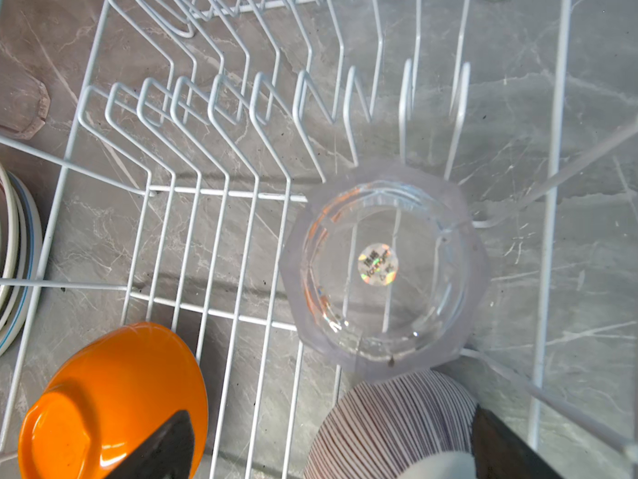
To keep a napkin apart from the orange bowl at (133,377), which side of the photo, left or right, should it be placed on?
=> right
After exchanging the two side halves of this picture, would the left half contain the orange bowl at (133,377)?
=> no
